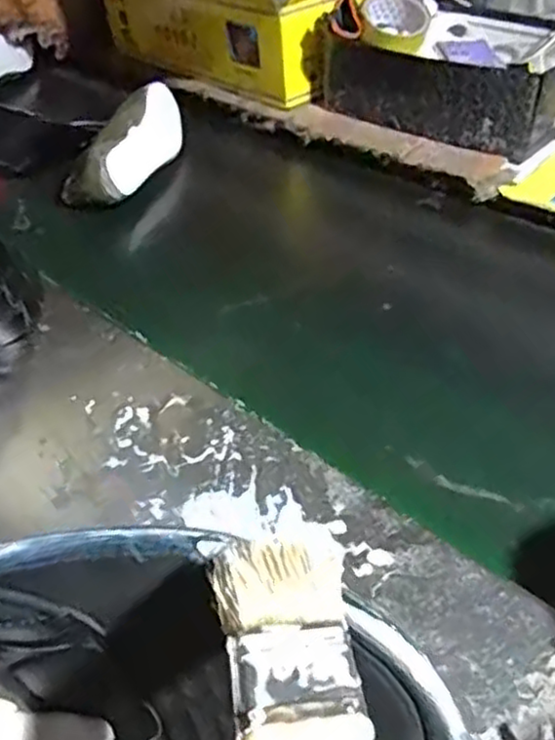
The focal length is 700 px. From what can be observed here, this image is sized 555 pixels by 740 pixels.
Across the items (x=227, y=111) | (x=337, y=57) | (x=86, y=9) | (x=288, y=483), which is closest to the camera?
(x=288, y=483)

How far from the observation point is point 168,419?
551 millimetres

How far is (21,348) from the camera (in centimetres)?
63.4

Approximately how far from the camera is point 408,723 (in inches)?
9.52

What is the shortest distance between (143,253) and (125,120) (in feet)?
0.55

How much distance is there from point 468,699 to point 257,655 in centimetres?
23.7

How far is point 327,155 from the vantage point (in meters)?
0.96

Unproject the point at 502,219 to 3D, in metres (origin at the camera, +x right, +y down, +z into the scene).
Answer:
(0.259, -0.172, 0.804)

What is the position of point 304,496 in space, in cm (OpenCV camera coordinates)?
(1.9, 8.9, 48.8)

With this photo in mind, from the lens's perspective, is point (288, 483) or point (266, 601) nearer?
point (266, 601)

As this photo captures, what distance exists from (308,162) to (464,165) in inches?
8.43

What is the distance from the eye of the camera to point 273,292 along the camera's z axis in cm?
74.5

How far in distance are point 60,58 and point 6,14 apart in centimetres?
11.4

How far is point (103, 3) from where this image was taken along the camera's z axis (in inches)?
47.11

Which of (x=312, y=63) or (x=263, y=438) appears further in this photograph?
(x=312, y=63)

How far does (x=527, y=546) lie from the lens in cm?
47.5

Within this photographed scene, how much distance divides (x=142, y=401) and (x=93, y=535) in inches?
13.33

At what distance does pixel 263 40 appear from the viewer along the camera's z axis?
3.255 feet

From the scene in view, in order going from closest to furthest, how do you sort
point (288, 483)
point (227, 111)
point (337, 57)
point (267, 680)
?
point (267, 680)
point (288, 483)
point (337, 57)
point (227, 111)

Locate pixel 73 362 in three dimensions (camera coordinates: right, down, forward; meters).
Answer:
(-0.179, -0.006, 0.624)

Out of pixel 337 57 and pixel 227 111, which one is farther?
pixel 227 111

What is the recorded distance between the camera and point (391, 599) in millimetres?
423

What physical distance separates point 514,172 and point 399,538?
0.56 meters
